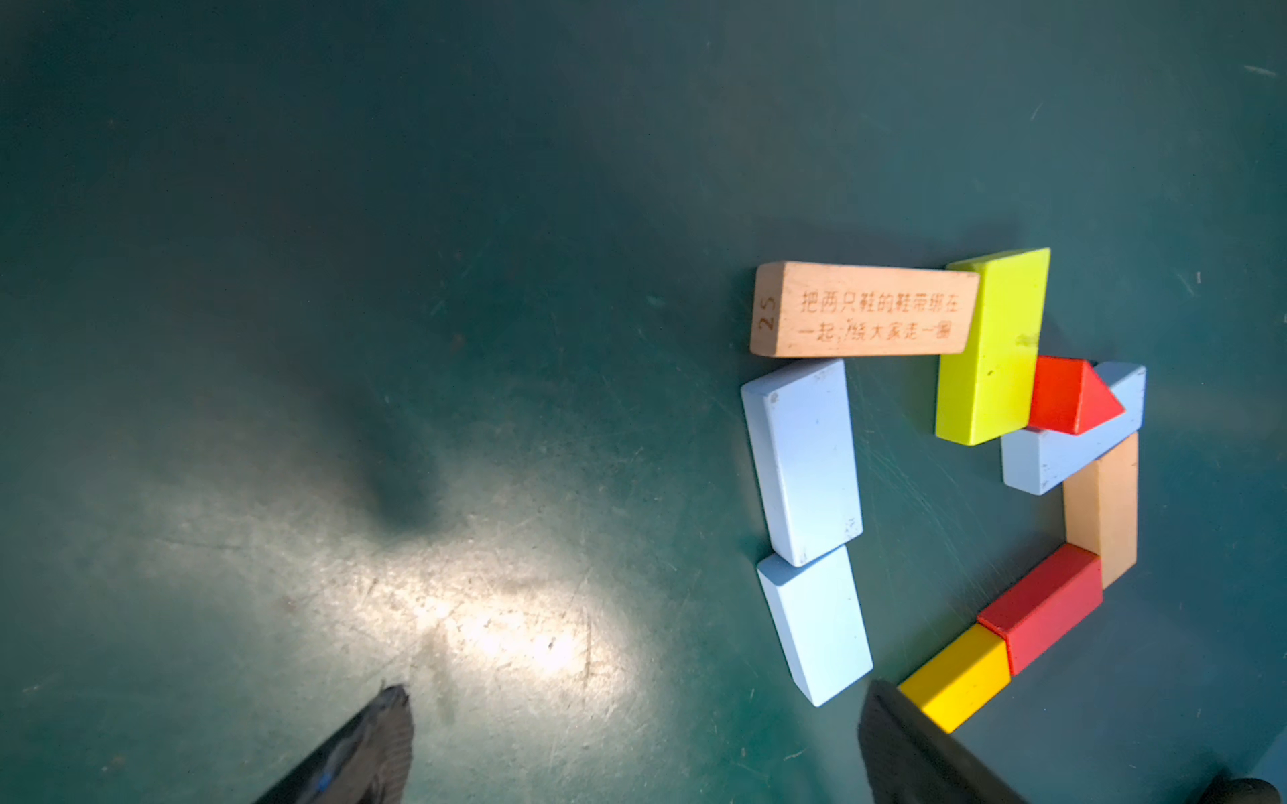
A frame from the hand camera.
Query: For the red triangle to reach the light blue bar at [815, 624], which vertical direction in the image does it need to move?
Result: Down.
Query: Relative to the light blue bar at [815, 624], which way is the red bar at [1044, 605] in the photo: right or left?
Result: Right.
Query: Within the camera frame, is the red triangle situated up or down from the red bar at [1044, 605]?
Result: Up.
